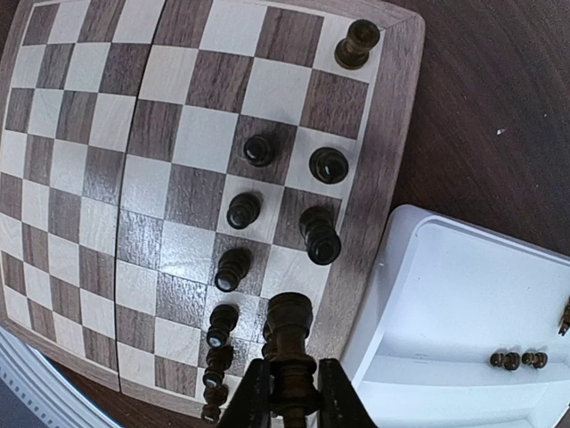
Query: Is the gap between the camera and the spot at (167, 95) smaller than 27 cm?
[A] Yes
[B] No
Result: [A] Yes
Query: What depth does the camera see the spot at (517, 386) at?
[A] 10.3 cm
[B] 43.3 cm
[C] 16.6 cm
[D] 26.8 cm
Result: [C] 16.6 cm
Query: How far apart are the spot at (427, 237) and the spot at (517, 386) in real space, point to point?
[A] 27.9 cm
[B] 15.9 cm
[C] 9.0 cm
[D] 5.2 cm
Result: [B] 15.9 cm
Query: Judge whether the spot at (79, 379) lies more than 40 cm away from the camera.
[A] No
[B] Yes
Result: [A] No
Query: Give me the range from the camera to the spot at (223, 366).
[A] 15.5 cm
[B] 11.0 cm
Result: [A] 15.5 cm
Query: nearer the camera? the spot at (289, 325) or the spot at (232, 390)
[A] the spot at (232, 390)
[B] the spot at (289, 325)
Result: [B] the spot at (289, 325)
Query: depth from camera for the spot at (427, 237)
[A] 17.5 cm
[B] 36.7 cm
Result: [A] 17.5 cm
